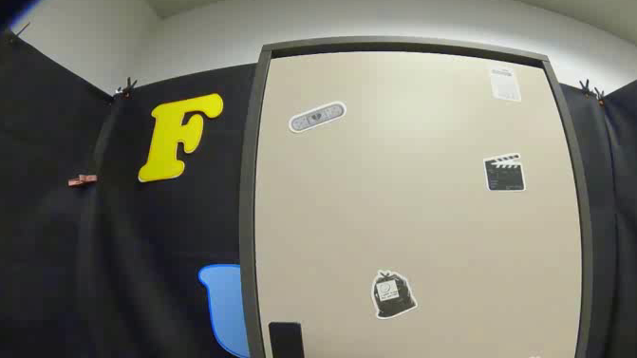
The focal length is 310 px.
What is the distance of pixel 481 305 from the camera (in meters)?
0.237

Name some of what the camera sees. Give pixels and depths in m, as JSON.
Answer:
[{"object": "shoe cabinet", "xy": [415, 200], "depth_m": 0.280}, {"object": "dark handle", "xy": [288, 348], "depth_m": 0.254}]

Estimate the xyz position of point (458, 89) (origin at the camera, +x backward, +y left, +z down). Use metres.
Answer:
(-0.311, -0.146, -0.121)

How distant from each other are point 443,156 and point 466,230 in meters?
0.087

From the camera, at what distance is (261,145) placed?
0.326 m

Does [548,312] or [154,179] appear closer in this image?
[548,312]

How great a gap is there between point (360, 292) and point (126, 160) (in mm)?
938

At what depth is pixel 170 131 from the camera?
894 millimetres

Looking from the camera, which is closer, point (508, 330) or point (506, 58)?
point (508, 330)

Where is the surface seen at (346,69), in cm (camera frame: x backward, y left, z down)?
(-34.1, -2.5, -14.6)

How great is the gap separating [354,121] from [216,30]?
108.3 centimetres

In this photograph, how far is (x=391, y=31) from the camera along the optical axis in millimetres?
1013

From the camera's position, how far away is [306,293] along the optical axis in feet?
0.887

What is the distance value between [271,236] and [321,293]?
0.079 metres

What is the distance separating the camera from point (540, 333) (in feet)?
0.699

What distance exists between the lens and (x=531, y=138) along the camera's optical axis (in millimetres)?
279

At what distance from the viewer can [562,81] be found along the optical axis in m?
0.939

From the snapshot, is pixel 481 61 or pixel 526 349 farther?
pixel 481 61
